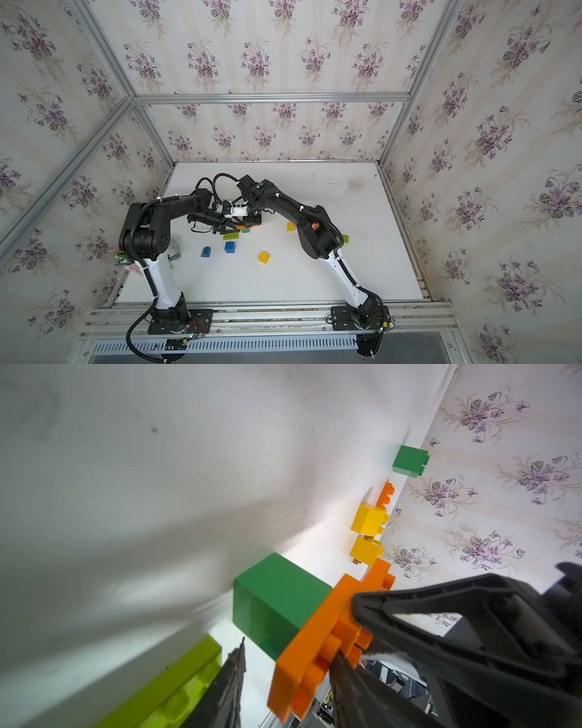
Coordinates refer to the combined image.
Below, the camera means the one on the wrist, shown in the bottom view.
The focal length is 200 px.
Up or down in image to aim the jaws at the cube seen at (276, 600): Up
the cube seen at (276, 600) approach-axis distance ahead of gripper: 1.3 cm
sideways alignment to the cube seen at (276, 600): 0.5 cm to the left
